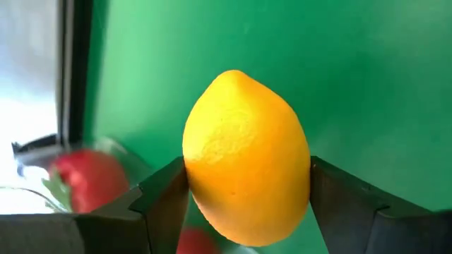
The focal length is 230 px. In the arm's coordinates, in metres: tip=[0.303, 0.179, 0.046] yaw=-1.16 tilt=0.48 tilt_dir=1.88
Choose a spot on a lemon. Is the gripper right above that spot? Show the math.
Lemon: at (246, 156)
Going straight down, the gripper lands at: (248, 168)
Gap right in the picture ≈ 0.008 m
Gap up in the picture ≈ 0.016 m
Picture right, in the arm's axes = (cos(yaw), sin(yaw)) = (cos(-1.16), sin(-1.16)) = (0.399, -0.917)
Picture up, in the arm's axes = (-sin(yaw), cos(yaw)) = (0.917, 0.399)
Move = gap right · picture right + gap up · picture up = 0.008 · (0.399, -0.917) + 0.016 · (0.917, 0.399) = (0.018, -0.001) m
Target = tip + move = (0.303, 0.179) + (0.018, -0.001) = (0.321, 0.178) m
Distance to move = √(0.018² + (-0.001)²) = 0.018 m
Lined up (within 0.02 m)? 0.018 < 0.02, so yes
